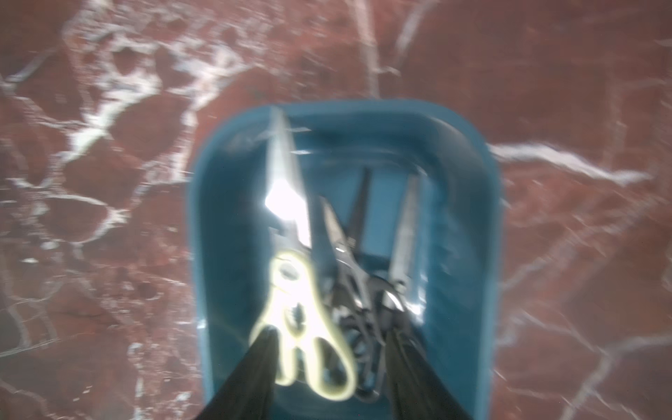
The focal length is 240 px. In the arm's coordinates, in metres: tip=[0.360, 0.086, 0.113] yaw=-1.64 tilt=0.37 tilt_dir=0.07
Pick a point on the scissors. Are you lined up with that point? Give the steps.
Scissors: pixel (295, 292)
Going straight down, the gripper lands at: (338, 264)
Gap right in the picture ≈ -0.027 m
Gap up in the picture ≈ -0.005 m
Picture right, in the arm's axes = (cos(yaw), sin(yaw)) = (cos(-1.64), sin(-1.64)) = (-0.069, -0.998)
Picture up, in the arm's axes = (-sin(yaw), cos(yaw)) = (0.998, -0.069)
Move = gap right * picture right + gap up * picture up = -0.027 * (-0.069, -0.998) + (-0.005) * (0.998, -0.069) = (-0.003, 0.027) m
Goal = tip + move = (0.360, 0.086) + (-0.003, 0.027) = (0.357, 0.113) m
Length of the move = sqrt((-0.003)^2 + 0.027^2) = 0.027 m
Lined up (within 0.02 m)? 0.027 >= 0.02, so no
